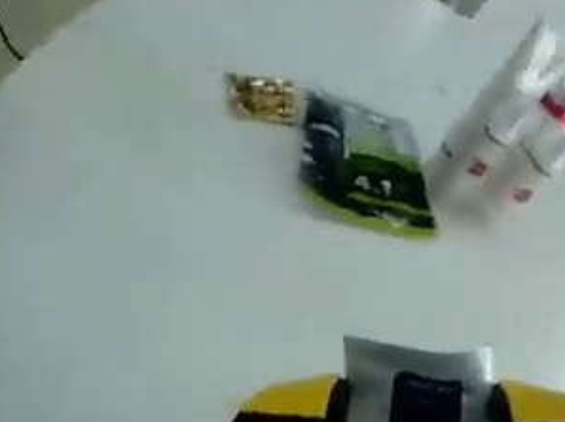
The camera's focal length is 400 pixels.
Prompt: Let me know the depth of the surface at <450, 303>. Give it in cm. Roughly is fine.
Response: 26 cm

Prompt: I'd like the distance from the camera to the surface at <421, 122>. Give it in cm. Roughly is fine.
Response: 42 cm

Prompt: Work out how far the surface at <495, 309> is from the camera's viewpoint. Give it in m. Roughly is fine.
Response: 0.27 m

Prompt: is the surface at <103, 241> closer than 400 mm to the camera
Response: yes

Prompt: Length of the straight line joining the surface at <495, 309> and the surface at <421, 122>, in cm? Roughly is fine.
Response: 23 cm

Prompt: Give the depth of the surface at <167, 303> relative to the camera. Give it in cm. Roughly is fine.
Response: 20 cm

